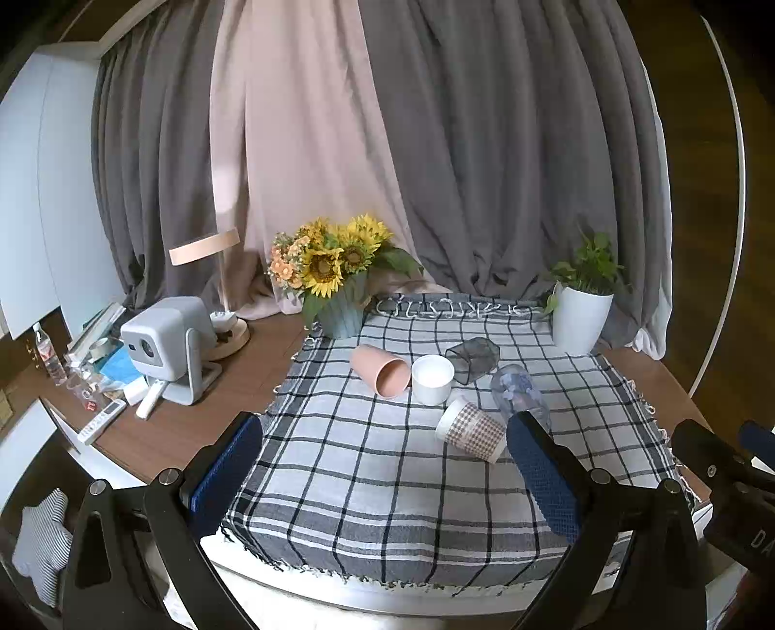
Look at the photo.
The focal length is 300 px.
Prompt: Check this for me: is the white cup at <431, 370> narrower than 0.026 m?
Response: No.

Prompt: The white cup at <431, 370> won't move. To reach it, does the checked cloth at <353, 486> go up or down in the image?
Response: Up.

